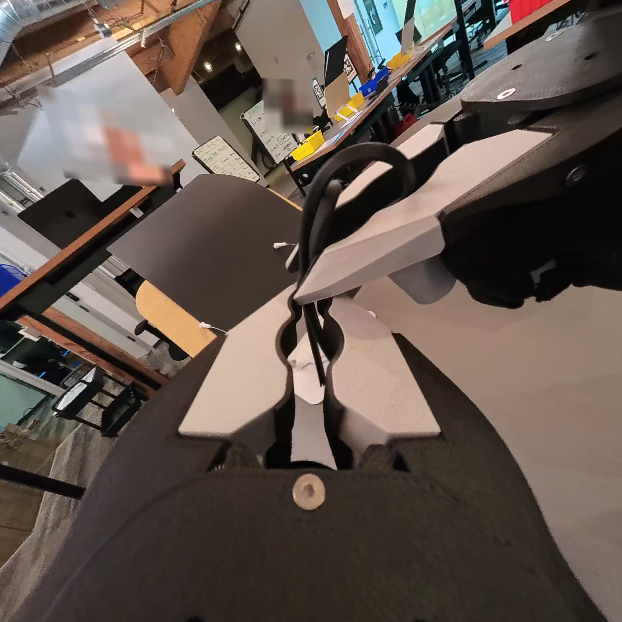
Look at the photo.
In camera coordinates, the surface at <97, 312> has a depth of three hundred twenty-four centimetres.
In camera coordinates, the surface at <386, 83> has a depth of two hundred fifty-one centimetres.
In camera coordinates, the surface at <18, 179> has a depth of two hundred ninety-nine centimetres.
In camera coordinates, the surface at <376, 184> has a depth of thirteen centimetres.
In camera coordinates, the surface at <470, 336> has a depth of forty centimetres.
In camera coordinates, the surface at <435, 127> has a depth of thirteen centimetres.
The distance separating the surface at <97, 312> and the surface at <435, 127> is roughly four hundred twelve centimetres.
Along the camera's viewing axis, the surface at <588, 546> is twenty-two centimetres out.
